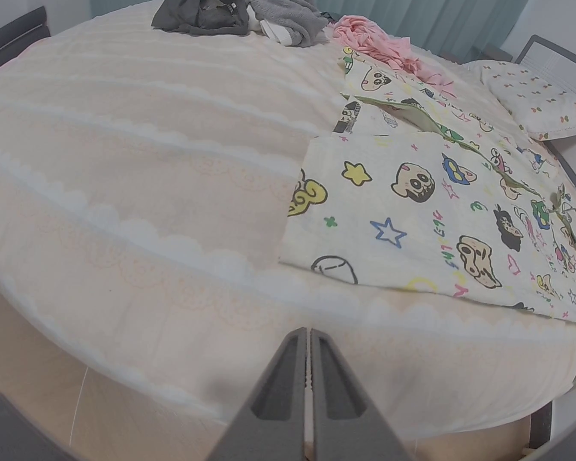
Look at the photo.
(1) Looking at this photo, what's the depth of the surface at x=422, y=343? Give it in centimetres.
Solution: Roughly 10.5 cm
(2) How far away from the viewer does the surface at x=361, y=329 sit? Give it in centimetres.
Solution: Roughly 10.6 cm
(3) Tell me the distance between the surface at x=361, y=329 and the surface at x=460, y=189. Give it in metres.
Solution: Roughly 0.175 m
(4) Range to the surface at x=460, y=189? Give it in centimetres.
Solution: Roughly 17.8 cm
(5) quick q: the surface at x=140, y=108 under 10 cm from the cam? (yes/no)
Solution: No
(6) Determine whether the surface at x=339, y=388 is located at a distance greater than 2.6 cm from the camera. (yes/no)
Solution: Yes
